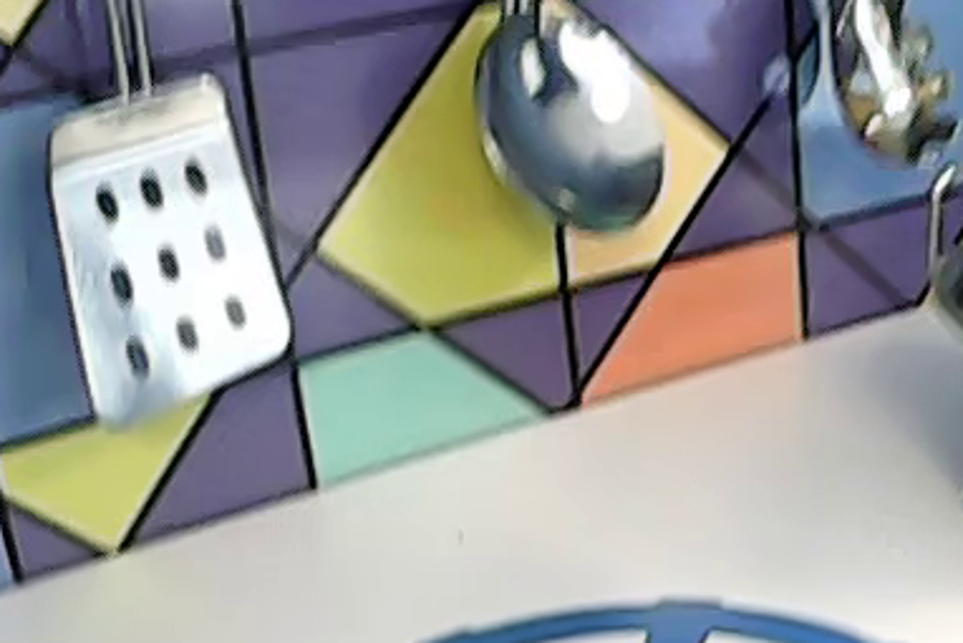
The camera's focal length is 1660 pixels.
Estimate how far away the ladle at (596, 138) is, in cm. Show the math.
Real size ≈ 4.3 cm
Edge pixels: (485, 45), (658, 191)
Size in pixels = sqrt((658 - 485)^2 + (191 - 45)^2) = 226 px
Depth = focal length * real size / size in pixels = 1660 * 4.3 / 226 = 31.6 cm
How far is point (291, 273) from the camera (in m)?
0.309
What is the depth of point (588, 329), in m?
0.353
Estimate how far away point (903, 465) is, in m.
0.314
